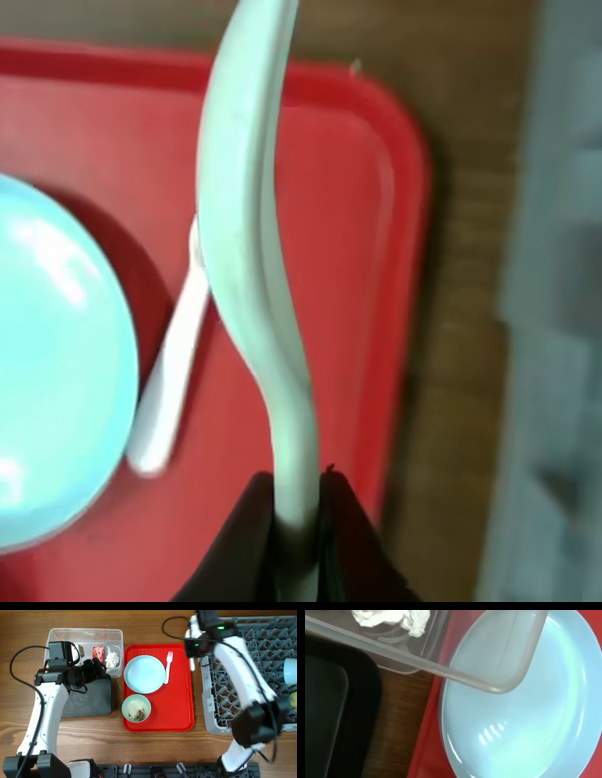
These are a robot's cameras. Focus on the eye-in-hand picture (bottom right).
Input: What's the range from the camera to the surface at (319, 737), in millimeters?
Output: 235 millimeters.
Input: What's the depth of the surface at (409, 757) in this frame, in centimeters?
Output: 27.6 centimeters.
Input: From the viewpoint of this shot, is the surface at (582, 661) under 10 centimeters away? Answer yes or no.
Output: No.
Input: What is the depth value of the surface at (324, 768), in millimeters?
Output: 239 millimeters.
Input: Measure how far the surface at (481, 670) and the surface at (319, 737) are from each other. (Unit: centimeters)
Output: 12.4 centimeters.
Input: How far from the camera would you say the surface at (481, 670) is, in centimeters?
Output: 18.7 centimeters.
